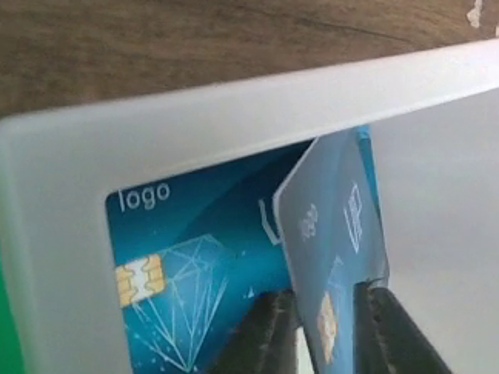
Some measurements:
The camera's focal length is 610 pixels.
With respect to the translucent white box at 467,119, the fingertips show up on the left side of the frame.
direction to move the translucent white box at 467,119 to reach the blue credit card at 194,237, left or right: left
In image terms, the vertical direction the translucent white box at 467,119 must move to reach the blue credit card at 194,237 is down.
